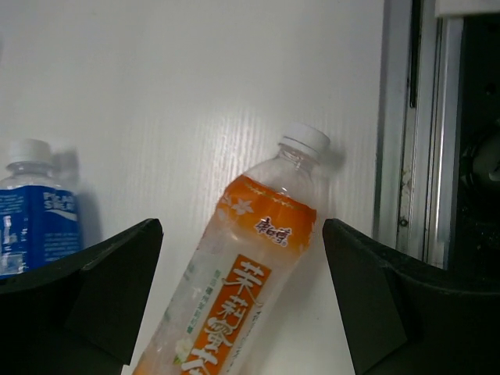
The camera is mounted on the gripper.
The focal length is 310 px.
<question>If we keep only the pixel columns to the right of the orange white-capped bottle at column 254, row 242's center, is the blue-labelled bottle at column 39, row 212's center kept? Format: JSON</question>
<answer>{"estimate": "no"}</answer>
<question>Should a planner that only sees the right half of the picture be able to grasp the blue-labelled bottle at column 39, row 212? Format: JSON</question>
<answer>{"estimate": "no"}</answer>
